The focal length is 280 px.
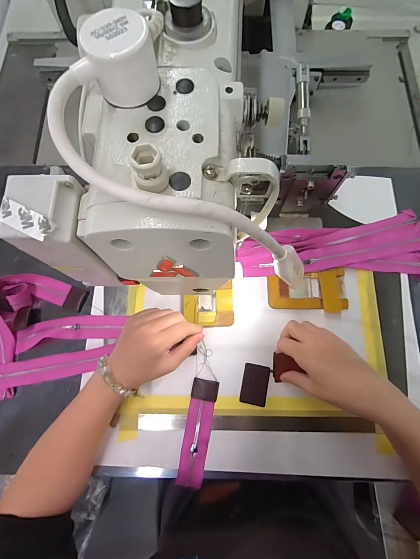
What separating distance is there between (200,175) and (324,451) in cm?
38.7

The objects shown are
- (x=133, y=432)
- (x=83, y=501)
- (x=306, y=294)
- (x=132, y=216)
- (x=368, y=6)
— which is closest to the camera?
(x=132, y=216)

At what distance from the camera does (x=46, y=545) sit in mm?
268

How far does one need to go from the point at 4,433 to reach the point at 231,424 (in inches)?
12.02

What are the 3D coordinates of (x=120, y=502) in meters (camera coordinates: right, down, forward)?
(-0.349, 0.871, 1.095)

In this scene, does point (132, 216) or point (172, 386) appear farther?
point (172, 386)

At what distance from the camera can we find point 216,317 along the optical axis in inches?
15.78

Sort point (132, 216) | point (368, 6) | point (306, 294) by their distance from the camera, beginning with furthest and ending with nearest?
point (368, 6), point (306, 294), point (132, 216)

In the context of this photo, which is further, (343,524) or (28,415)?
(343,524)

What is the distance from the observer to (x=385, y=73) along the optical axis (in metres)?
0.533

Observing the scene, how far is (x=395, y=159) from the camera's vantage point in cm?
49.6

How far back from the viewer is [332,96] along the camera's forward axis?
1.598 feet

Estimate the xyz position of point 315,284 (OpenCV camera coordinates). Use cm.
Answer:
(15.5, 0.7, 41.5)

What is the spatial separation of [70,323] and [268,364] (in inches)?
11.36

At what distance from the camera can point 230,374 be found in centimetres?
38.5

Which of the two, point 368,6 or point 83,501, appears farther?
point 368,6

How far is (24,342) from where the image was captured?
15.79 inches

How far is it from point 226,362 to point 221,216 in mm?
277

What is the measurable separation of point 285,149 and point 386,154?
0.243 meters

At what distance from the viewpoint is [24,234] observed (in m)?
0.175

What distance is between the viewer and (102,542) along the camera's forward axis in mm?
1034

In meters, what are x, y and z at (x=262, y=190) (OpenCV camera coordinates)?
(0.076, -0.129, 0.405)

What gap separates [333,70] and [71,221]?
50.8 cm
